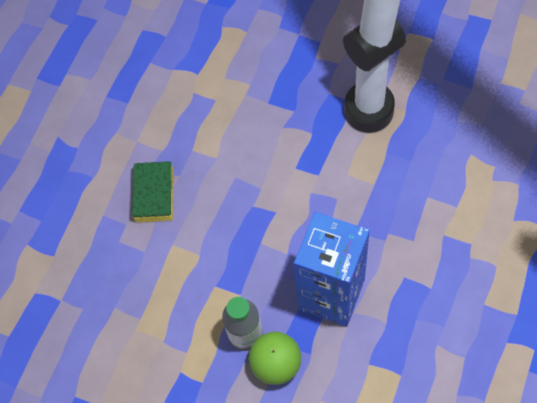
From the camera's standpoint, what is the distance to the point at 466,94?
1474 millimetres

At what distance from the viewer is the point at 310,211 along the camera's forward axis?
1.406 meters

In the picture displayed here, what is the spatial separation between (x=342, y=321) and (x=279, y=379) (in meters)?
0.128

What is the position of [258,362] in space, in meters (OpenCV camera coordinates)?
(-0.014, 0.218, 1.256)

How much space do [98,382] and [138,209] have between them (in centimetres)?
26.2

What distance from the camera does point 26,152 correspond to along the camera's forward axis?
1.479 meters

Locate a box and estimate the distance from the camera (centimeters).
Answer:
(331, 268), 116.2 centimeters

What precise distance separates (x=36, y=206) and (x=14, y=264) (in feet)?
0.322

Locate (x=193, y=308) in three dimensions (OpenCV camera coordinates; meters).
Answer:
(-0.110, 0.157, 1.355)

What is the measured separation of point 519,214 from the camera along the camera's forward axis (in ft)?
4.539

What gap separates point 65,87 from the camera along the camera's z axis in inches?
60.04

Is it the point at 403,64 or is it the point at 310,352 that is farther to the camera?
the point at 403,64

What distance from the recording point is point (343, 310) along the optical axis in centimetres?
126.4

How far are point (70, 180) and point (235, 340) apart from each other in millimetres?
388

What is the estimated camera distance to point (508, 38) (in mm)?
1512

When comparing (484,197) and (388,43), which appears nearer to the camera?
(388,43)

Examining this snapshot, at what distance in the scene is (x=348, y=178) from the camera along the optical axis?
142.6 centimetres

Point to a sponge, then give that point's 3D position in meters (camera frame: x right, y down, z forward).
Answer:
(153, 191), at (-0.175, -0.015, 1.407)

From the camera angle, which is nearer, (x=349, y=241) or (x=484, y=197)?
(x=349, y=241)
